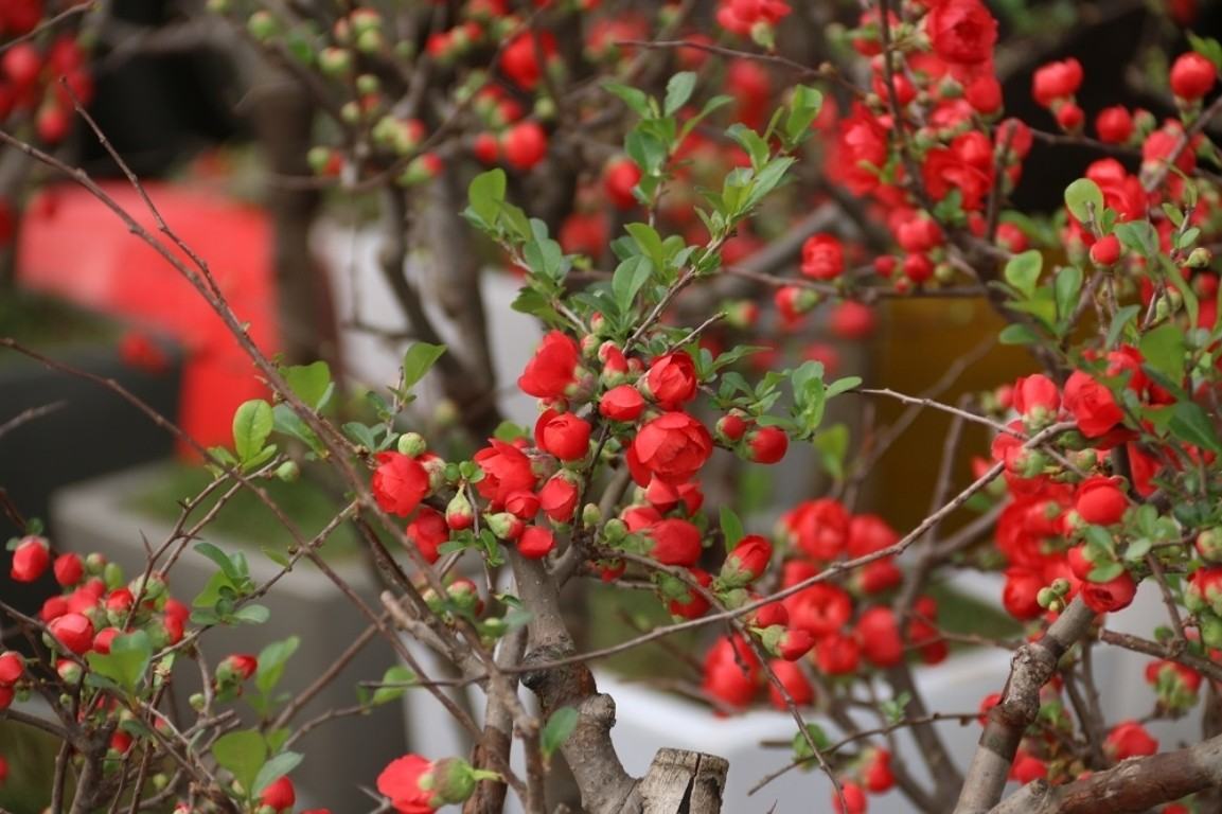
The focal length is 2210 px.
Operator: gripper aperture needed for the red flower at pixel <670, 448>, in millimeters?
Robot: 37 mm
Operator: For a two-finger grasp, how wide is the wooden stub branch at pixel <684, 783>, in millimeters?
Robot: 39 mm
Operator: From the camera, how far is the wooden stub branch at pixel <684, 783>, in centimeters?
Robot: 96.7 cm
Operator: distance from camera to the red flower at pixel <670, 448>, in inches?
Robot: 36.9 in
